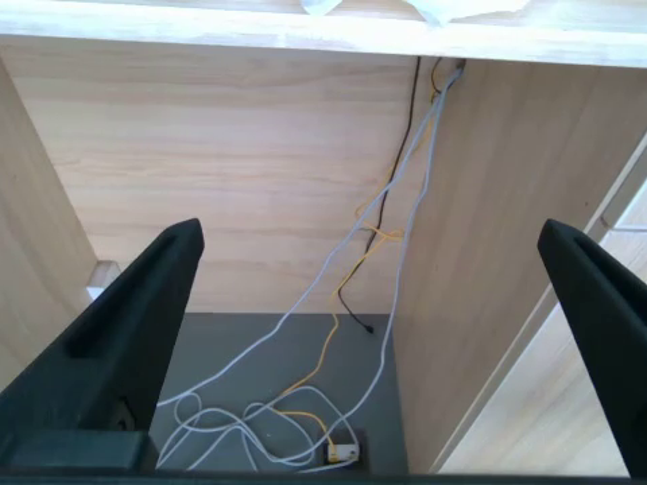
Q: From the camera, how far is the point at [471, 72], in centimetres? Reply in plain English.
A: In this image, the depth of the point at [471, 72] is roughly 64.0 cm.
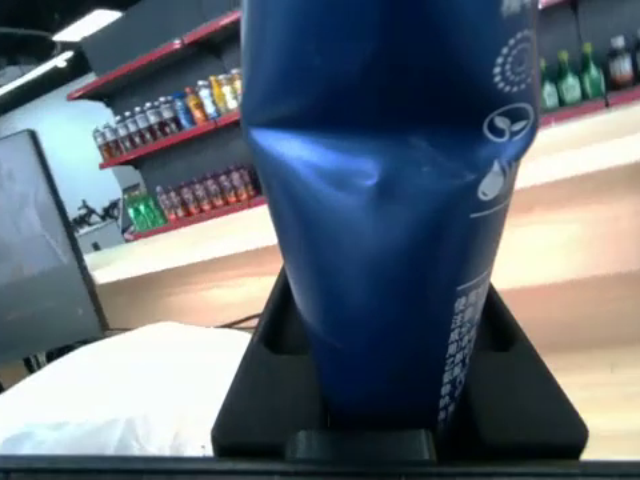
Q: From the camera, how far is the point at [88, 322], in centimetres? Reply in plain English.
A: In this image, the depth of the point at [88, 322] is roughly 57.6 cm.
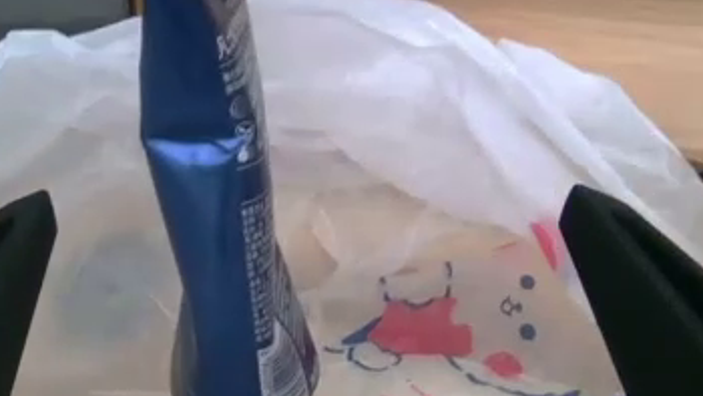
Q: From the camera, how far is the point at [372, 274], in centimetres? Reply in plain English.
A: In this image, the depth of the point at [372, 274] is roughly 31.8 cm.
